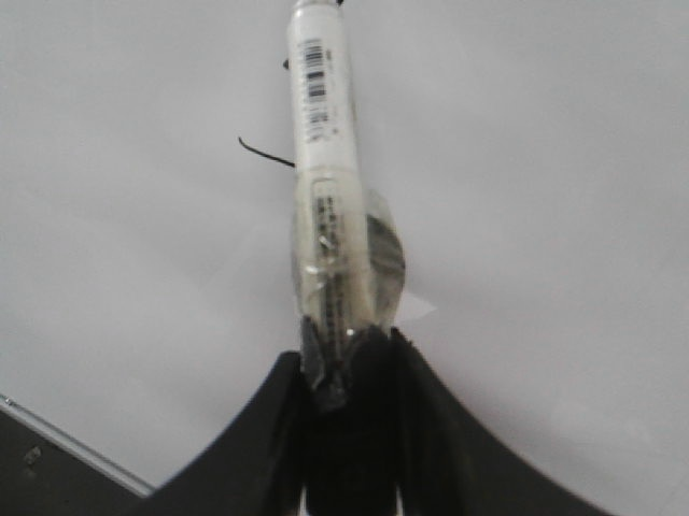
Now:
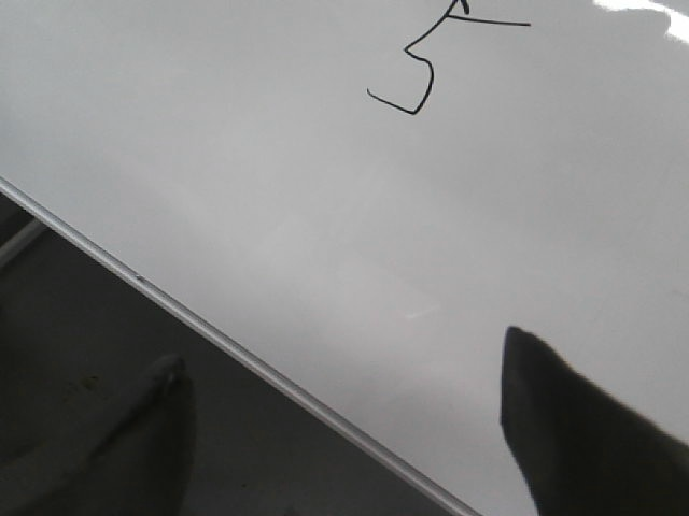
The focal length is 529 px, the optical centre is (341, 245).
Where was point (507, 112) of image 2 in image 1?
[481, 161]
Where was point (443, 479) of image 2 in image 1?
out of view
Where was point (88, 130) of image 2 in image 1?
out of view
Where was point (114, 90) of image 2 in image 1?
out of view
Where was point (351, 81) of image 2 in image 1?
[212, 125]
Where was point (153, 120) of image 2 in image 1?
out of view
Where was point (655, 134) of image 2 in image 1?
out of view
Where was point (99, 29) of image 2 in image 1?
out of view
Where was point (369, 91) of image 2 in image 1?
[245, 140]
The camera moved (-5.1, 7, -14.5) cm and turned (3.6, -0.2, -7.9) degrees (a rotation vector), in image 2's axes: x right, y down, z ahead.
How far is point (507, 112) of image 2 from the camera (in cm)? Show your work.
Same point in image 1: (481, 161)
Lens distortion: small
Corrected for the turn = (481, 161) rotated by (-3.6, 0.2, 7.9) degrees = (490, 215)
Parallax in y = 215 - 112 = 103 px
Pixels from centre = 215 - 245 = -30 px
Depth = (focal length × move down - pixels from centre × move ahead) / parallax = (529 × 7 - (-30) × (-14.5)) / 103 = (3703 - 435) / 103 = 3268 / 103 = 31.7 cm
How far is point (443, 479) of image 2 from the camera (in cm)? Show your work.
Same point in image 1: out of view, so can't triangulate
Depth ≈ 43.7 cm
